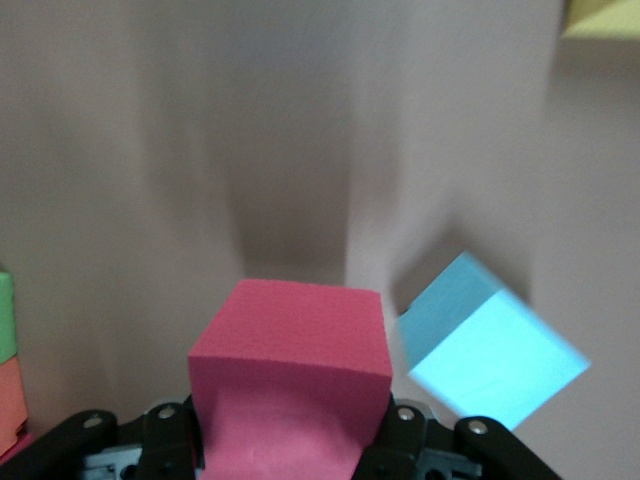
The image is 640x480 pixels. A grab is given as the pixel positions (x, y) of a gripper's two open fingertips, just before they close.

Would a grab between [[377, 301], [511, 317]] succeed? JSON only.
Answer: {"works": false, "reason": "finger_hits_object"}

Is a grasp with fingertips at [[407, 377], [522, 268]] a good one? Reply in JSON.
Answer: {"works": true}

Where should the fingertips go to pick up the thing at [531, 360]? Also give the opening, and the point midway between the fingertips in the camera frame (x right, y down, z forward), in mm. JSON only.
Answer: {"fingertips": [[405, 377], [527, 273]], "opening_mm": 88, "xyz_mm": [78, 46, 213]}

